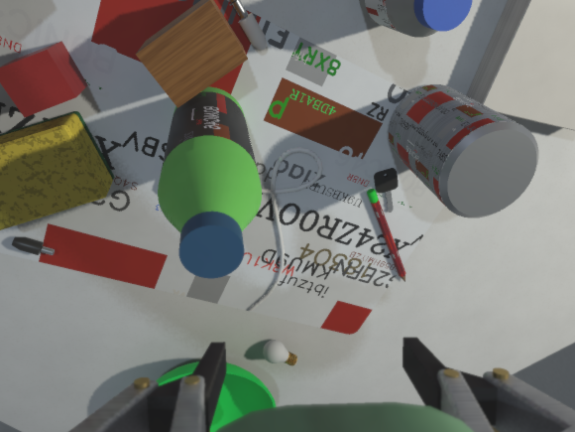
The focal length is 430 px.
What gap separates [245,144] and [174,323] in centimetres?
27.0

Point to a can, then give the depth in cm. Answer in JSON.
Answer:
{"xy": [463, 150], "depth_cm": 28.7}

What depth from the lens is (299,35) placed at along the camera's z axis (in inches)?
13.38

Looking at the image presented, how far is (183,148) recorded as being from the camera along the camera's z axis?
24.2 centimetres

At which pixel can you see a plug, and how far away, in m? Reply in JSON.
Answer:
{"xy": [247, 21], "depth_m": 0.318}

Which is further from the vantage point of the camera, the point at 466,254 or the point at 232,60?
the point at 466,254

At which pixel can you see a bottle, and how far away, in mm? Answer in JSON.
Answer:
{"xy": [209, 183], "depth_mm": 221}

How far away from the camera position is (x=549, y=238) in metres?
0.49

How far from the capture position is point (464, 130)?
0.29m

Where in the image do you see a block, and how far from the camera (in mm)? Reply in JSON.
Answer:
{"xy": [192, 52], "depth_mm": 283}

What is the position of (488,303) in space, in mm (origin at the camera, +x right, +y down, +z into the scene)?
(248, 108, 530)

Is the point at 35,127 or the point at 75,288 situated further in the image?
the point at 75,288

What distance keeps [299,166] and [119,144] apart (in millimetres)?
155

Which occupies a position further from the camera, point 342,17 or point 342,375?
point 342,375

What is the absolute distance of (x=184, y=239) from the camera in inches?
7.71

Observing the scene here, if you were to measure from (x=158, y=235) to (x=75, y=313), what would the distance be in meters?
0.13

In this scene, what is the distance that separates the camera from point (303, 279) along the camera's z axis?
0.46m

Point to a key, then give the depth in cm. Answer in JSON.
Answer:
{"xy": [387, 185], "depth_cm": 41.7}

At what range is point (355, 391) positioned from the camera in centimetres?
57.6

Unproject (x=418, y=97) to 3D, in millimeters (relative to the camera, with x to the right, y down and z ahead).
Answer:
(109, -98, 358)

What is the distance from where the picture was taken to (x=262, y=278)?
454 millimetres

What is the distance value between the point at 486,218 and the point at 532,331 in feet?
0.72
